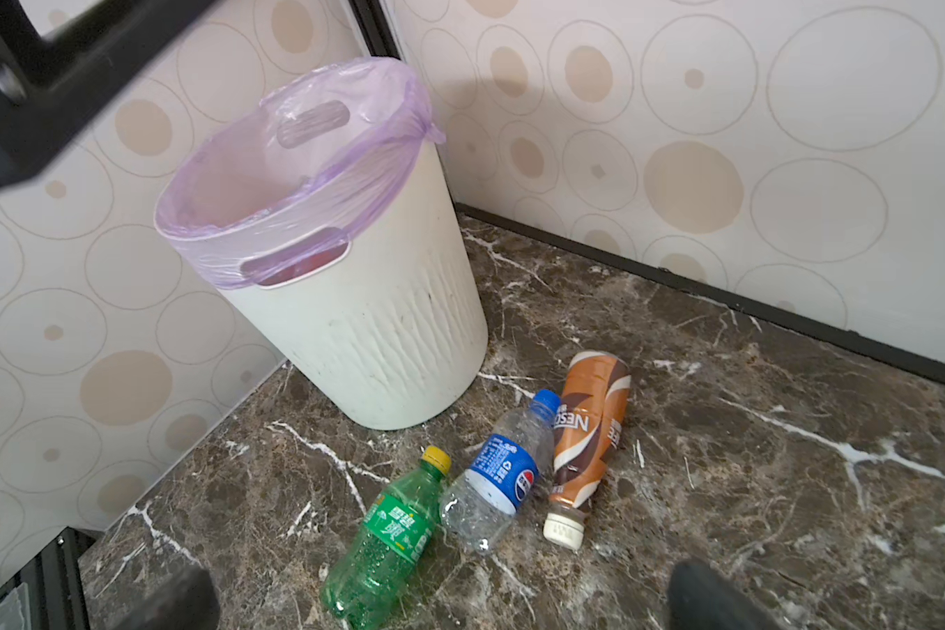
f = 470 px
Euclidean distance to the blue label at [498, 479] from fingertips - 0.332 m
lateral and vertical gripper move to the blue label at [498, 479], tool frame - right 0.053 m, down 0.215 m
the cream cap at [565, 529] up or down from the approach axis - down
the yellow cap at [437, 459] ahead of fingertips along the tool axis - 0.292 m
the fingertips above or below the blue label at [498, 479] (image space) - below
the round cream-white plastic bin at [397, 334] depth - 0.444 m
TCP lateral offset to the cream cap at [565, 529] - right 0.105 m
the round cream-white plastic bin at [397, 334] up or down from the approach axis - down
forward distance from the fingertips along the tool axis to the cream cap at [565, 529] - 0.212 m
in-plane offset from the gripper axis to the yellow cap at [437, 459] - left 0.001 m, down 0.234 m
